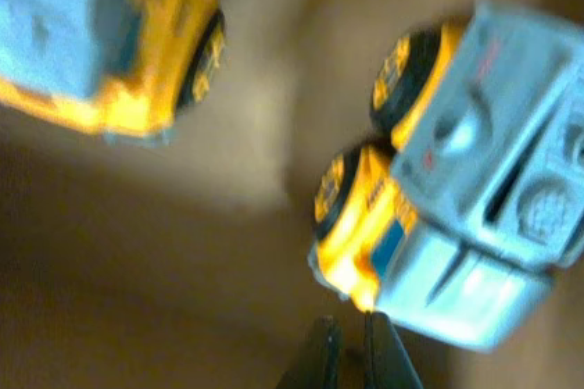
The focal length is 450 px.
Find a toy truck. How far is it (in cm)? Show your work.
Position in the image: (523, 113)
Opposite edges: (405, 325), (569, 22)
Size in pixels = √((569 - 405)² + (325 - 22)²) = 345 px
True size ≈ 7.8 cm
Depth = focal length · true size / size in pixels = 450 · 7.8 / 345 = 10.2 cm
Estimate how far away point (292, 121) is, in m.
0.16
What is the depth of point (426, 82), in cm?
12.0
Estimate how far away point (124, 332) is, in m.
0.17
